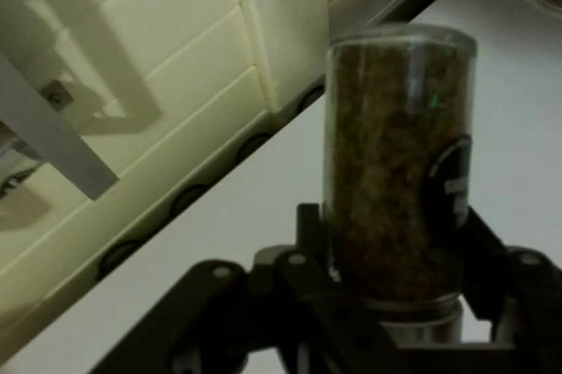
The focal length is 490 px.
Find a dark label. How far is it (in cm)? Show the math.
Pixel: (444, 180)
Edge pixels: (442, 230), (446, 145)
Size in the image = sqrt((446 - 442)**2 + (230 - 145)**2) = 85 px
Actual size ~ 2.4 cm
Distance from the camera = focal length * actual size / size in the image = 490 * 2.4 / 85 = 13.8 cm
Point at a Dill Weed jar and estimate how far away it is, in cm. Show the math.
Pixel: (399, 74)
Edge pixels: (324, 180), (467, 188)
Size in the image = sqrt((467 - 324)**2 + (188 - 180)**2) = 143 px
Actual size ~ 4.1 cm
Distance from the camera = focal length * actual size / size in the image = 490 * 4.1 / 143 = 14.0 cm
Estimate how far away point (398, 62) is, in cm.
13.0
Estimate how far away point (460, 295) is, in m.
0.15
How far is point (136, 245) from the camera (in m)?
0.60
